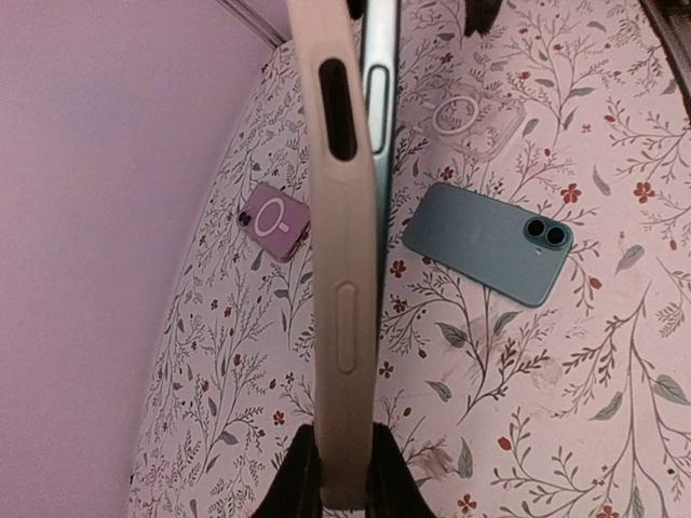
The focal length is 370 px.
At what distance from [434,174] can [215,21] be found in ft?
2.154

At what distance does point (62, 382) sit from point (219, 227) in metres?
0.376

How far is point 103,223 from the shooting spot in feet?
1.706

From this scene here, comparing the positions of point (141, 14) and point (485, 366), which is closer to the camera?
point (485, 366)

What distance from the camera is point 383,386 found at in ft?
0.985

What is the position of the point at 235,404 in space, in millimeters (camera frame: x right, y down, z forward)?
(-126, 179, 401)

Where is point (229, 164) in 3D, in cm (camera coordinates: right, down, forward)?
(-20.8, -16.5, 64.5)

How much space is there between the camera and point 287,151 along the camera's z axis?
53.4 cm

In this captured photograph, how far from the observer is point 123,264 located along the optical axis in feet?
1.796

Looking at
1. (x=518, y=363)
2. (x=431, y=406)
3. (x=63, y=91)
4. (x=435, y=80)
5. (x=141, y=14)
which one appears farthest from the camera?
(x=141, y=14)

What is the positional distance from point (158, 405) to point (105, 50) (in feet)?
2.047

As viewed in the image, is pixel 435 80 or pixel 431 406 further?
pixel 435 80

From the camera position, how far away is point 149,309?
0.581m

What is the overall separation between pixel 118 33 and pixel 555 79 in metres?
0.703

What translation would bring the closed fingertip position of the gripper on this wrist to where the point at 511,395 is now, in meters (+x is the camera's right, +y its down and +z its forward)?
(0.122, 0.051, 0.140)

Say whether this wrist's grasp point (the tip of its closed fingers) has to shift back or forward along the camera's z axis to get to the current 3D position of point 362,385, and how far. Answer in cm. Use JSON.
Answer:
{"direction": "back", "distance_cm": 2.4}

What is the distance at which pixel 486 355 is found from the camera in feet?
0.845

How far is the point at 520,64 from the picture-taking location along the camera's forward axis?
33.2 cm

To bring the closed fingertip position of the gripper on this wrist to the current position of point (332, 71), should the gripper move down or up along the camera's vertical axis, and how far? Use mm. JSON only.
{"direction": "up", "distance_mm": 86}

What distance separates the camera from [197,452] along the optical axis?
0.412 meters

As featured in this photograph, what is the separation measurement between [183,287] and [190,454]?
27.8 cm

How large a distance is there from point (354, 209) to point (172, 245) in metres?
0.634

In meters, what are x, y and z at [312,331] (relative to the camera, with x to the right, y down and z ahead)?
(-0.030, 0.080, 0.373)

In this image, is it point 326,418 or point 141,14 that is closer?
point 326,418

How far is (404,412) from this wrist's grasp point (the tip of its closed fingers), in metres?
0.208

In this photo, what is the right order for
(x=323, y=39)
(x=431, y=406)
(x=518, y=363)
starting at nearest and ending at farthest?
(x=323, y=39), (x=518, y=363), (x=431, y=406)

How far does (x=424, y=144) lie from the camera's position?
0.375 meters
